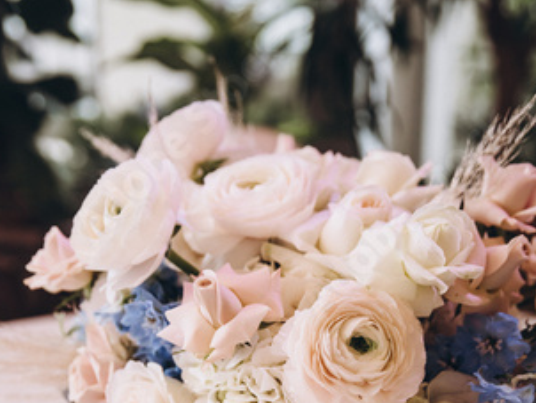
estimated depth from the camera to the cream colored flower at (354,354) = 677 mm
